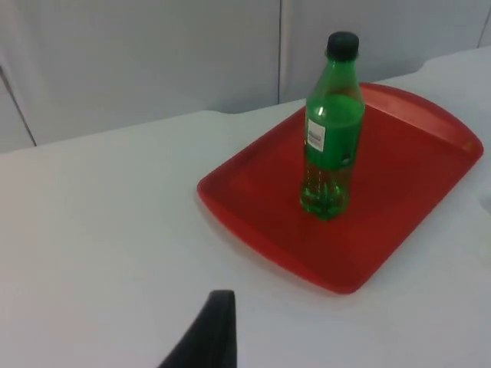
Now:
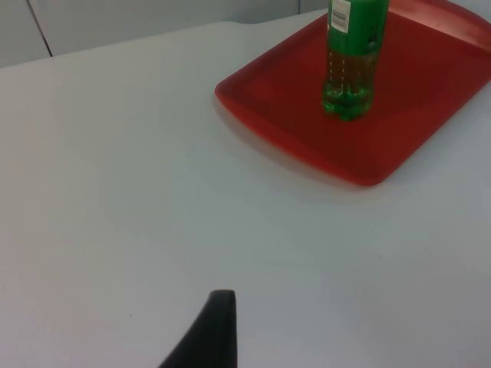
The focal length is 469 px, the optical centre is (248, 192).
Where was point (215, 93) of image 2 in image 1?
[197, 191]
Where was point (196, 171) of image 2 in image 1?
[177, 276]
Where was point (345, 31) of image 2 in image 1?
[320, 149]
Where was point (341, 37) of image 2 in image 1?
[317, 154]
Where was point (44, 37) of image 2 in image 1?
[29, 130]
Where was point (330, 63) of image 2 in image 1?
[307, 171]
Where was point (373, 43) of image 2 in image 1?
[347, 160]
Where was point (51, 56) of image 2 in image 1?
[35, 145]
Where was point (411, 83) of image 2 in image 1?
[386, 181]
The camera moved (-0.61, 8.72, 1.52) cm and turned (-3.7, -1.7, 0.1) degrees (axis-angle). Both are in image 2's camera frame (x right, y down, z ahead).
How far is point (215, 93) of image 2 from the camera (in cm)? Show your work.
In image 1: (197, 191)
Lens distortion: small
With the camera's turn undone = (197, 191) rotated by (3.7, 1.7, -0.1) degrees = (211, 161)
Disparity in y = 161 - 93 = 68 px
Pixels from centre = 161 - 192 = -31 px
Depth = (focal length * move down - pixels from centre * move ahead) / disparity = (469 * 8.72 - (-31) * 1.52) / 68 = (4089.68 - (-47.12)) / 68 = 4136.8 / 68 = 60.8 cm
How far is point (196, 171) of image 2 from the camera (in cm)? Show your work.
In image 1: (177, 276)
Lens distortion: small
With the camera's turn undone = (177, 276) rotated by (3.7, 1.7, -0.1) degrees = (192, 245)
Disparity in y = 245 - 171 = 74 px
Pixels from centre = 245 - 192 = 53 px
Depth = (focal length * move down - pixels from centre * move ahead) / disparity = (469 * 8.72 - 53 * 1.52) / 74 = (4089.68 - 80.56) / 74 = 4009.12 / 74 = 54.2 cm
